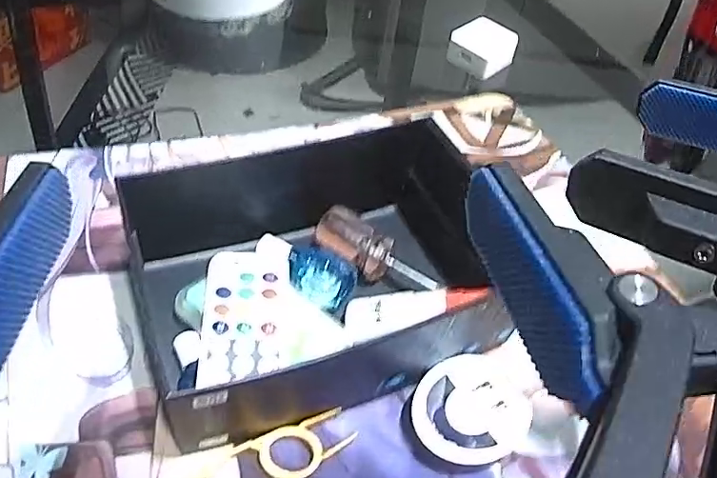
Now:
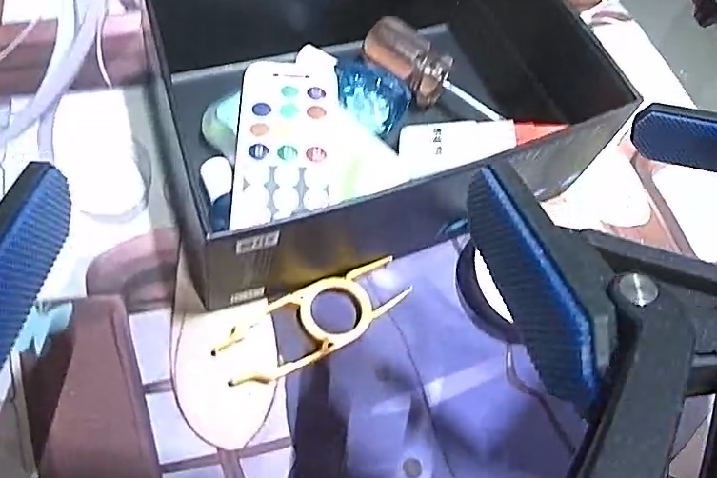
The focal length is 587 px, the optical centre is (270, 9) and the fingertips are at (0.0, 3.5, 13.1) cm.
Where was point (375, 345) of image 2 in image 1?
out of view
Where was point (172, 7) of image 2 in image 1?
[146, 209]
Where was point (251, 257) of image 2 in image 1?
[209, 410]
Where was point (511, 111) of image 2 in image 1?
[448, 278]
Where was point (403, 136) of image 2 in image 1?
[349, 308]
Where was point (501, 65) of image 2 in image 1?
[440, 238]
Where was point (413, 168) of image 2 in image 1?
[355, 335]
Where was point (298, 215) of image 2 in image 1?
[253, 377]
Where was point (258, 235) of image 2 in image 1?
[215, 392]
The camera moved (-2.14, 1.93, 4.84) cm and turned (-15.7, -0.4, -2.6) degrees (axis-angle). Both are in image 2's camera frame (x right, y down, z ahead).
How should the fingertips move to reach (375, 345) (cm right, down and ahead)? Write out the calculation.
In image 1: out of view, so can't triangulate
Depth by eye ≈ 19.4 cm
Right of the camera ≈ 4.0 cm
Down from the camera ≈ 12.8 cm
From the fingertips = (right, down, depth) − fingertips = (4.0, 12.8, 19.4) − (0.0, 3.5, 13.1) = (4.0, 9.3, 6.3) cm
Would the fingertips close on that exact spot? no
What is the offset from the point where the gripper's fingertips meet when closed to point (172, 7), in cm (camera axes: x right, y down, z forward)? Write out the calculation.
In image 1: (146, 209)
Lens distortion: too large to triangulate
Depth by eye ≈ 24.7 cm
Right of the camera = (x − centre x) × depth ÷ focal length = (172 − 270) × 24.7 ÷ 587 = -4.1 cm
Down from the camera = (y − centre y) × depth ÷ focal length = (7 − 9) × 24.7 ÷ 587 = -0.1 cm
From the fingertips = (right, down, depth) − fingertips = (-4.1, -0.1, 24.7) − (0.0, 3.5, 13.1) = (-4.1, -3.6, 11.6) cm
Would the fingertips close on that exact spot? no
